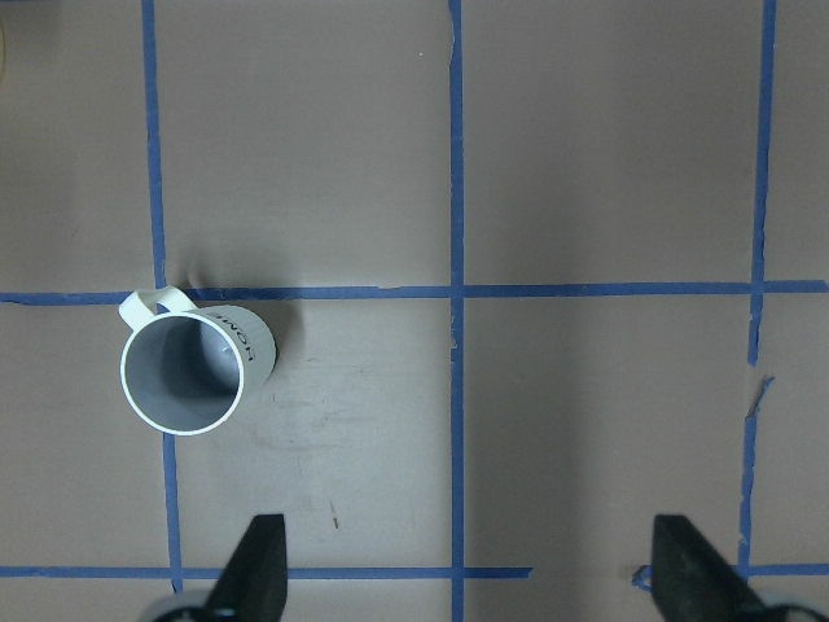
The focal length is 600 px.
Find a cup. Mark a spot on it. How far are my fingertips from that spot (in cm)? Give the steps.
Where the fingertips would meet: pixel (464, 529), depth ≈ 16.0 cm
Cup: pixel (194, 362), depth ≈ 49.4 cm
Ahead = object depth - fingertip depth = 49.4 - 16.0 = 33.4 cm
Right of the fingertips ≈ -19.6 cm
Down from the fingertips ≈ -1.7 cm
Distance = √(ahead² + right² + down²) = √(33.4² + (-19.6)² + (-1.7)²) = 38.8 cm
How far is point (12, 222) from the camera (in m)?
0.485
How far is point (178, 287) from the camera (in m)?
0.489
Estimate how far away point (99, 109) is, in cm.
47.5
